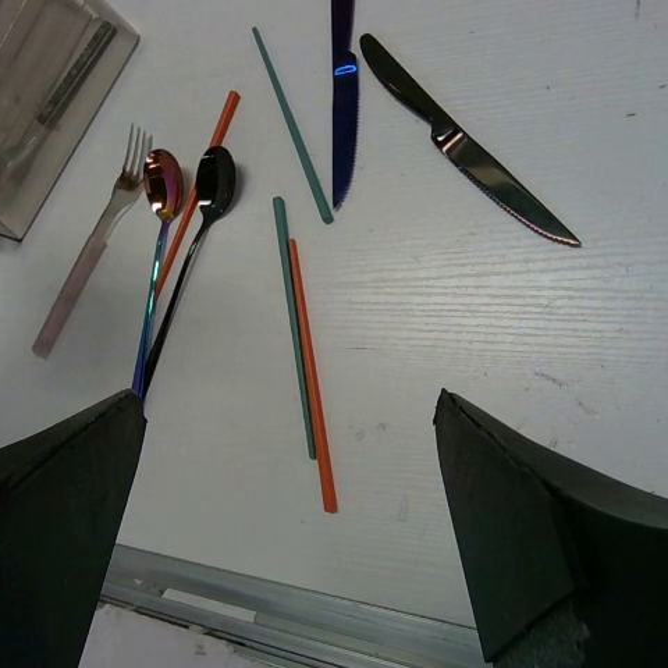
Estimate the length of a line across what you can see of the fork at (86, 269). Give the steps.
Actual size ≈ 21.0 cm
Opposite edges: (48, 356), (147, 135)
Size in pixels = √((147 − 48)² + (356 − 135)²) = 242 px
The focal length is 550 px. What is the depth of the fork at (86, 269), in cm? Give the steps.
Depth = focal length × actual size ÷ size in pixels = 550 × 21.0 ÷ 242 = 47.7 cm
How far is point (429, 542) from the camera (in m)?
0.317
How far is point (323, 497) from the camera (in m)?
0.347
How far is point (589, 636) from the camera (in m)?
0.070
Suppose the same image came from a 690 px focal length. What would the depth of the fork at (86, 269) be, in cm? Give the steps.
Depth = focal length × actual size ÷ size in pixels = 690 × 21.0 ÷ 242 = 59.9 cm
